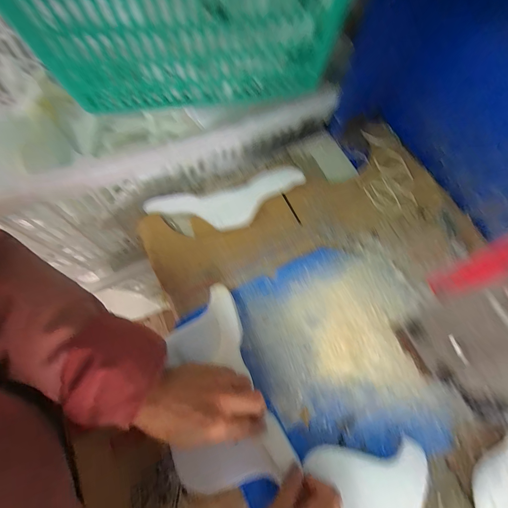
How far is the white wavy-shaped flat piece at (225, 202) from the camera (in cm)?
44.5
